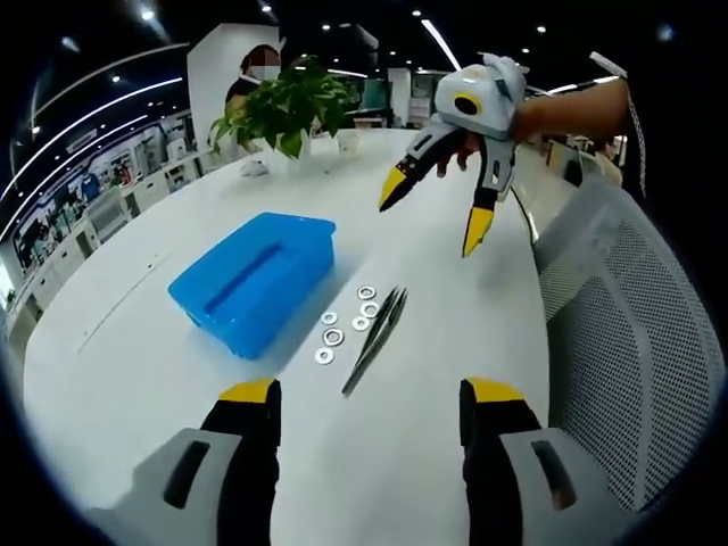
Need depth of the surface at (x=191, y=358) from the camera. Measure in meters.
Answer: 0.182
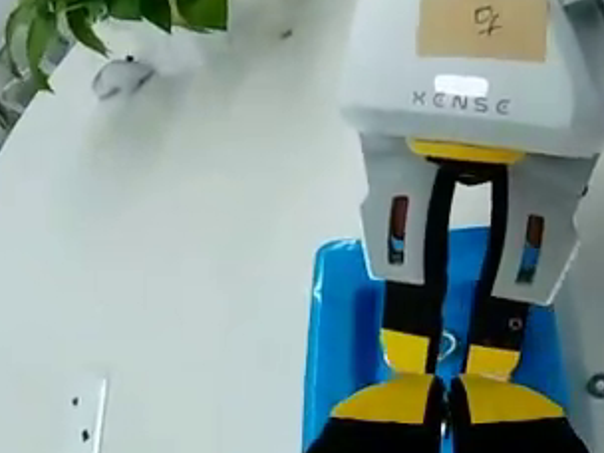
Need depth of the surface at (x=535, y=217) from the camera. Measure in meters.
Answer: 0.132
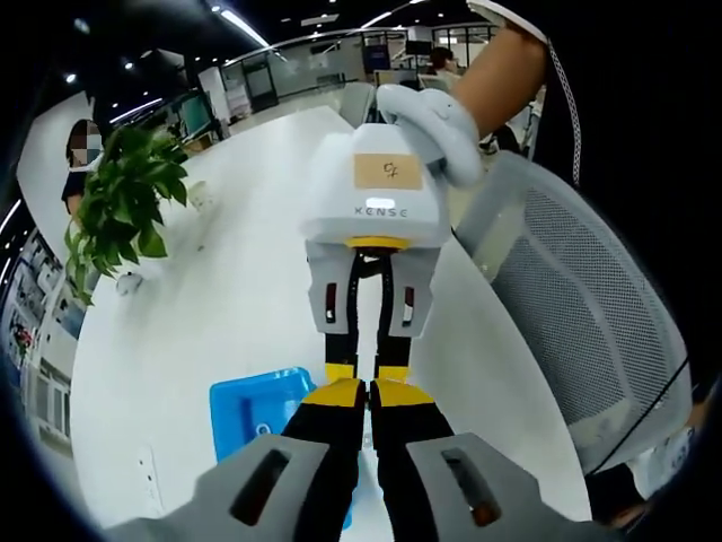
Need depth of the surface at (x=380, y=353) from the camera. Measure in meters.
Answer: 0.157
